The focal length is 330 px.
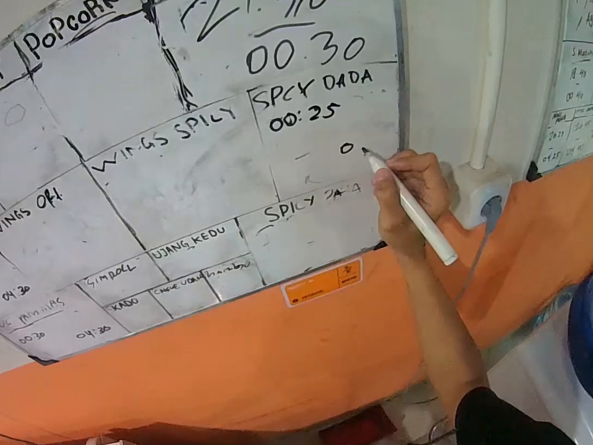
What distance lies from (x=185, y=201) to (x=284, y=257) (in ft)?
0.488

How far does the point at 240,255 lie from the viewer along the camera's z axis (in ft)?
1.239

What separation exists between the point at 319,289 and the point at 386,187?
247 millimetres

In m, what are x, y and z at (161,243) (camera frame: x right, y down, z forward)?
(-0.142, 0.020, 0.330)

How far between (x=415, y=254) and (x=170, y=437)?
1.322 meters

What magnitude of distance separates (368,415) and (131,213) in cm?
136.6

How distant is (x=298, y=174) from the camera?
32.9 centimetres

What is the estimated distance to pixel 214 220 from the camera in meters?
0.335

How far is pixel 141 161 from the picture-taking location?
0.862ft

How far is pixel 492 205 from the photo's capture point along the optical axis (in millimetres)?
390

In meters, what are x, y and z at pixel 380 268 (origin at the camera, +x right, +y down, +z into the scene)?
(0.133, 0.071, 0.508)

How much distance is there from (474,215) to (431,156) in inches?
6.49

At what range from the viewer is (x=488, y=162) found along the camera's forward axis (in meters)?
0.394

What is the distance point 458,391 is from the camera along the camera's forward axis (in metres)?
0.373

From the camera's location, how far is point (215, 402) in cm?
70.6

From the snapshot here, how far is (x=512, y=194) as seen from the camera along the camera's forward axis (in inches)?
19.90

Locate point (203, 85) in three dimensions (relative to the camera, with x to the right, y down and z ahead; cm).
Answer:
(-7.1, -10.9, 24.0)
